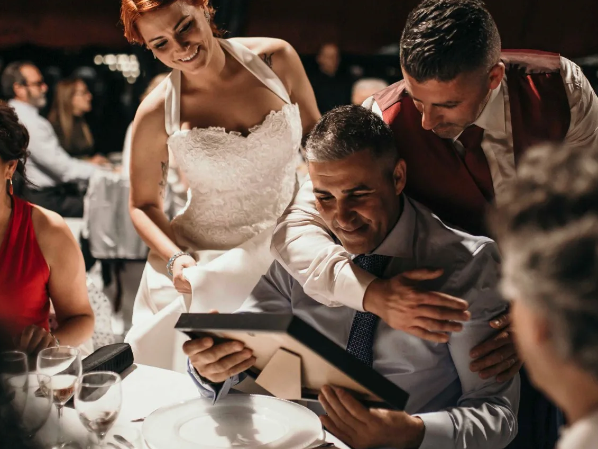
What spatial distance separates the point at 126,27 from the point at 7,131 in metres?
0.51

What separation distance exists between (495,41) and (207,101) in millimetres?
1238

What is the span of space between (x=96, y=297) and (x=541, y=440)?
2437 millimetres

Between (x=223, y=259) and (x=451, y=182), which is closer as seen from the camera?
(x=451, y=182)

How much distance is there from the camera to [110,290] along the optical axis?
4.97 m

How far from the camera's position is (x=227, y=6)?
27.5 feet

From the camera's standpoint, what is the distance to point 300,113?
9.80 feet

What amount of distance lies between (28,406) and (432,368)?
40.7 inches

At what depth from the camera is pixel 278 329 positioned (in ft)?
4.20

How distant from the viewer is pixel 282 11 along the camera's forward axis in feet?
28.9

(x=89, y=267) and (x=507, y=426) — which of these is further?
(x=89, y=267)

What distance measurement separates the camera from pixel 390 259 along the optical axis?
196 centimetres

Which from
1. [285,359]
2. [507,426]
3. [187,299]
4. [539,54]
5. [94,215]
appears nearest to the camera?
[285,359]

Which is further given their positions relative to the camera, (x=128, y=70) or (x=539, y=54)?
(x=128, y=70)

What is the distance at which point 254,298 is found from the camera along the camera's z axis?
206 centimetres

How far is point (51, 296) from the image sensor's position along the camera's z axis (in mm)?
2507

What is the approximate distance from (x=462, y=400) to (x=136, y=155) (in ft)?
5.05

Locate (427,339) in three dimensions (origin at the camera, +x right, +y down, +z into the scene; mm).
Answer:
(272, 243, 1674)

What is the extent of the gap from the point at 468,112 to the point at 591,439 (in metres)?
1.21

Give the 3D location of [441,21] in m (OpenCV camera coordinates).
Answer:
(0.34, -0.48, 1.85)

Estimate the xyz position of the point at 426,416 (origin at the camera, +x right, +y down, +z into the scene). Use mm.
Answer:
(271, 404, 1678)

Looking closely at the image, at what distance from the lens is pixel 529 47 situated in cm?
953

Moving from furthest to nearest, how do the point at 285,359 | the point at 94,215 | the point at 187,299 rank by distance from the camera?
the point at 94,215 → the point at 187,299 → the point at 285,359
